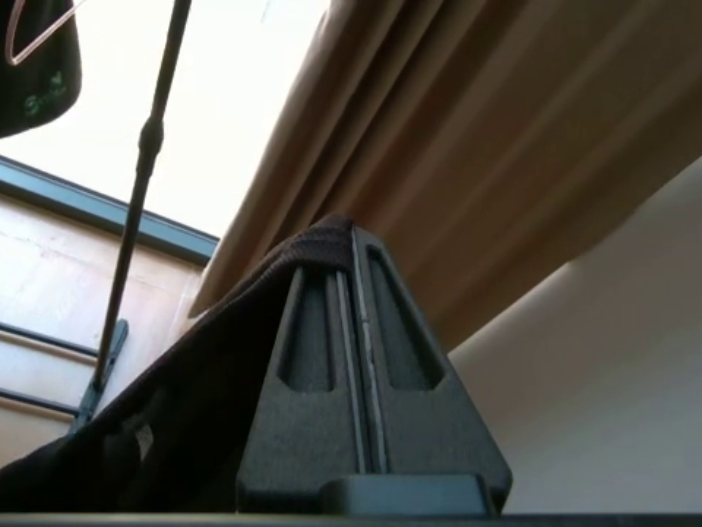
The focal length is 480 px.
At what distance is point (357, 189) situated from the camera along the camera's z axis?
1129mm

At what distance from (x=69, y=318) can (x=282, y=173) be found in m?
0.707

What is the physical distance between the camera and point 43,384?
3.577 feet

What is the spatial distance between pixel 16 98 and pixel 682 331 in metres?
1.385

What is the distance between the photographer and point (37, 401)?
3.446 ft

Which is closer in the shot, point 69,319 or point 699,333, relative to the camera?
point 699,333

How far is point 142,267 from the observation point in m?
1.436

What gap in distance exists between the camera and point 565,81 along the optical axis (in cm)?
91.3

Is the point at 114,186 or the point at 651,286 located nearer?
the point at 651,286

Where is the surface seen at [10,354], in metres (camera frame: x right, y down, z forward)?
(-0.842, 0.227, 1.090)

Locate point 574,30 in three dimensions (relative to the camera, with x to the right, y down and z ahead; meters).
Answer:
(0.377, -0.398, 0.840)

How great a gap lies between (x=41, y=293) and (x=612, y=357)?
4.540 feet

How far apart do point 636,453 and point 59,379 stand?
1.258 metres

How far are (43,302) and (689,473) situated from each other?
1453 millimetres

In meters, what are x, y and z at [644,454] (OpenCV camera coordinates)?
(0.513, 0.336, 0.875)

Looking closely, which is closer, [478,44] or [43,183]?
[478,44]

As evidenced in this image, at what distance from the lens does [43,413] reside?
104.8cm

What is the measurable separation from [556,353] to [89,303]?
1207 millimetres

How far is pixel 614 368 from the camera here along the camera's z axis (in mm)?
970

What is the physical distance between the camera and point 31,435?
100.7cm

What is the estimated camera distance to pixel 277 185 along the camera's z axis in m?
1.149
